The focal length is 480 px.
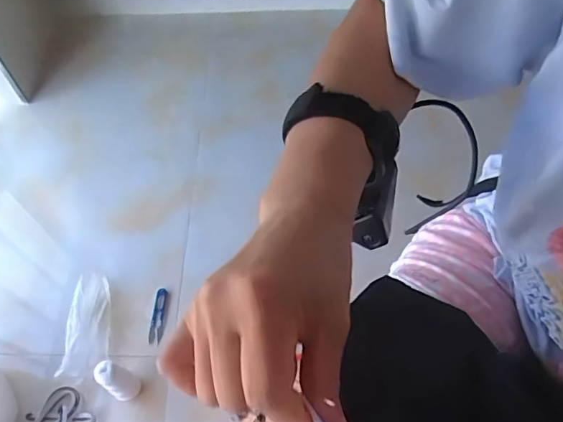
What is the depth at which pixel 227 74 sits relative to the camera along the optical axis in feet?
3.805

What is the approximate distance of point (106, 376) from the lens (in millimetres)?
656

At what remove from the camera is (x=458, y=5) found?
0.278 metres

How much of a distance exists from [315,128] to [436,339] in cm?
17.3

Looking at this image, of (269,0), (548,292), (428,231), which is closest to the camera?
(548,292)

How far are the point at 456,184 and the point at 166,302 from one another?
672 millimetres

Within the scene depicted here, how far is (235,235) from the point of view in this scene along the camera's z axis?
3.069 ft

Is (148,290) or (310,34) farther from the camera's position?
(310,34)

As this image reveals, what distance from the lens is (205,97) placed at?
3.635 feet

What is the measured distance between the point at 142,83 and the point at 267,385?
3.406 feet

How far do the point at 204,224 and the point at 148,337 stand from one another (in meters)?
0.242

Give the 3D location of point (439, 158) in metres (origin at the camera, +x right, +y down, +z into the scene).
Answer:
(0.340, -0.111, 1.054)

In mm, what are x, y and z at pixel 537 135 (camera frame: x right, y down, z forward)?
(153, -45, 296)

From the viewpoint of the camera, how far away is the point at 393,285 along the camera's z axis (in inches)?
14.09

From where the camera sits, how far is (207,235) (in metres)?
0.927

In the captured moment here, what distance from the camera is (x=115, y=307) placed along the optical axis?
2.710 feet

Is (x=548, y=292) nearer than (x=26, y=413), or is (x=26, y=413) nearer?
(x=548, y=292)

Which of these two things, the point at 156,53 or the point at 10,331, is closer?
the point at 10,331

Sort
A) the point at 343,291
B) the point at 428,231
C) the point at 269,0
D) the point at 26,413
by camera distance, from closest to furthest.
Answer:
the point at 343,291 < the point at 428,231 < the point at 26,413 < the point at 269,0

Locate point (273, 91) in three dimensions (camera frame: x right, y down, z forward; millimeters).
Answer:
(-20, -274, 1112)

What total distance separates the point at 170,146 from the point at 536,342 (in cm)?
81.8

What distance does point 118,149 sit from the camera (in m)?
1.023

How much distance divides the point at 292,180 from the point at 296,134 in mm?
46
